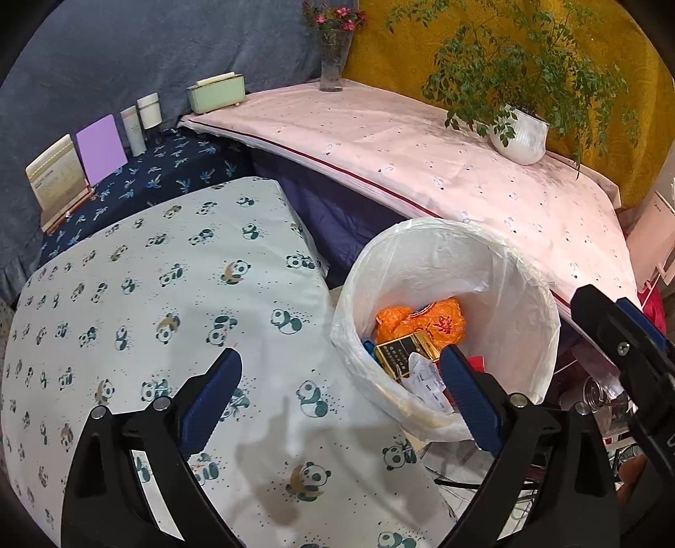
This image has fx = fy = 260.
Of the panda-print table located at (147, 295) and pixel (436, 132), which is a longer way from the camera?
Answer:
pixel (436, 132)
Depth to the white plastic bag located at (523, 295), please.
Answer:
27 centimeters
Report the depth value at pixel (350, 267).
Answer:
76 centimeters
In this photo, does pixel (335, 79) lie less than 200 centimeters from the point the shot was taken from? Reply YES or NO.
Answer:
YES
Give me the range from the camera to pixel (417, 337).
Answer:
37 centimeters
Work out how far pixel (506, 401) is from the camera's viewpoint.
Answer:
6 centimeters
